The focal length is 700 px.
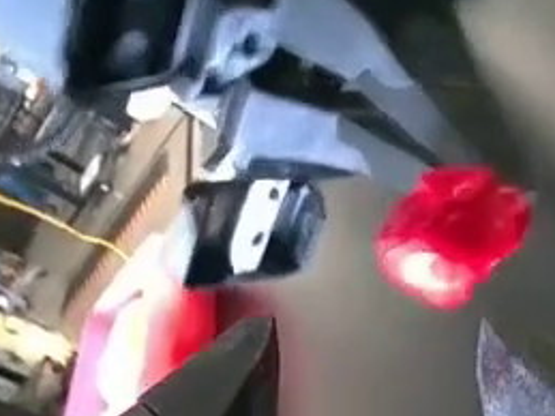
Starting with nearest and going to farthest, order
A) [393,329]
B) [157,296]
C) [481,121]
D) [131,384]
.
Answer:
1. [481,121]
2. [393,329]
3. [131,384]
4. [157,296]

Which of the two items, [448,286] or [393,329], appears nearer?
[448,286]

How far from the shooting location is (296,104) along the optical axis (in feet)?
0.635

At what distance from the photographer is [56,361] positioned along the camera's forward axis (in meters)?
4.215

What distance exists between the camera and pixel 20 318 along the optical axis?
451.3 cm

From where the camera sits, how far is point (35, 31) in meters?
0.182

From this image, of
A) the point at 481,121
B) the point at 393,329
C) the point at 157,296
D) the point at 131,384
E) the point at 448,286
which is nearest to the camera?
the point at 448,286

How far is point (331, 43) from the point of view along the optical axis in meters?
0.181

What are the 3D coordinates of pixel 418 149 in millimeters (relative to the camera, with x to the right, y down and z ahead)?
(36, -15, 177)

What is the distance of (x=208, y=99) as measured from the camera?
0.219 m

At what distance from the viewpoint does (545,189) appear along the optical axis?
32.5 centimetres

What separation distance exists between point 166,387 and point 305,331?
0.379 meters

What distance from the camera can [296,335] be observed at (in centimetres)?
45.6

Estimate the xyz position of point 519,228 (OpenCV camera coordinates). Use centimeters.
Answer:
(5.2, 0.4, 14.7)

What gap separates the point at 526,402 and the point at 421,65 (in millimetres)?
113

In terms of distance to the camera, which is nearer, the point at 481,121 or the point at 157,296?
the point at 481,121

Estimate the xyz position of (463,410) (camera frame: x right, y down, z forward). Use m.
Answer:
(0.083, 0.090, 0.300)

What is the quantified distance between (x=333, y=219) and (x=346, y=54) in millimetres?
318

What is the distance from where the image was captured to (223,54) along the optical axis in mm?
203

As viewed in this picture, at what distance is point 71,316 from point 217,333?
402.4cm

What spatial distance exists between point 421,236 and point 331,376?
10.79 inches

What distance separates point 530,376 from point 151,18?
0.149 meters

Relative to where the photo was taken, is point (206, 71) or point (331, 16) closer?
point (331, 16)
